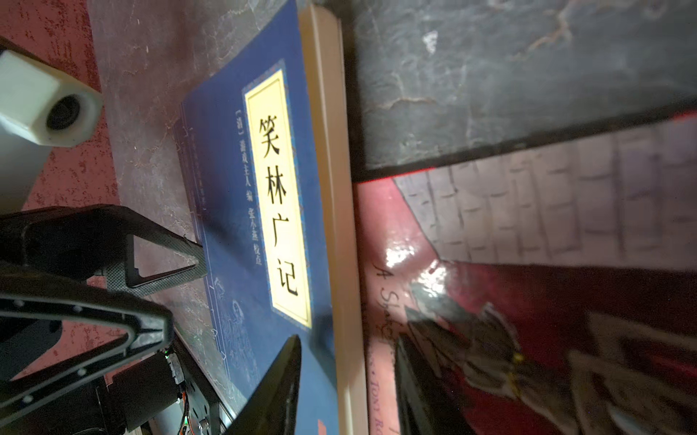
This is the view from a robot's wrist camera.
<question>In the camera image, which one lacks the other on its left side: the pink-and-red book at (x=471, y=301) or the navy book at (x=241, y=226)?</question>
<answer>The navy book</answer>
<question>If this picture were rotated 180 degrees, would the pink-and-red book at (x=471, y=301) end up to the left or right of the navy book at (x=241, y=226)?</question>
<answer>Left</answer>
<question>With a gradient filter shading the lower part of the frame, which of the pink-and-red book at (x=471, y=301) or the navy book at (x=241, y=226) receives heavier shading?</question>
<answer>The pink-and-red book</answer>
